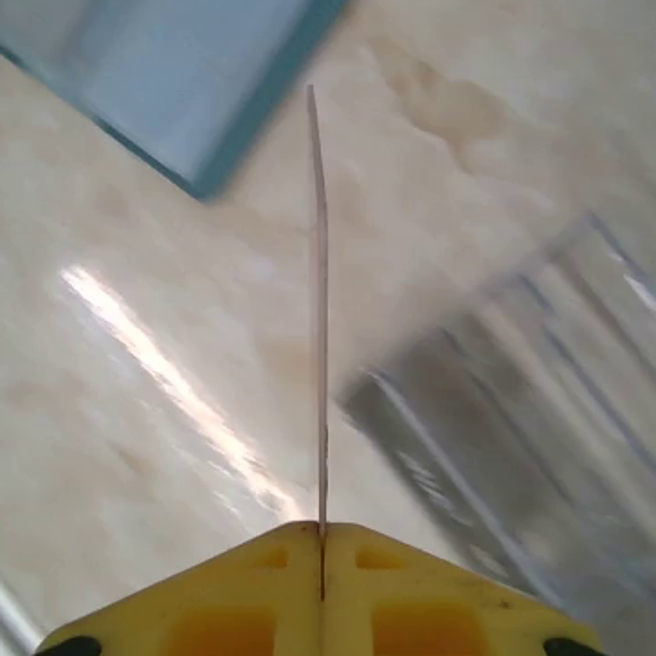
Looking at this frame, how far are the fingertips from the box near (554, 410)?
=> 7.5 inches
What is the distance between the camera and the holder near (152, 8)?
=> 10.9 inches
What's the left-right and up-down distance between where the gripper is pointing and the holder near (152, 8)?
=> left 2.6 inches and up 2.1 inches
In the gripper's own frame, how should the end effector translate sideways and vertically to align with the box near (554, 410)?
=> right 3.4 inches and down 3.2 inches
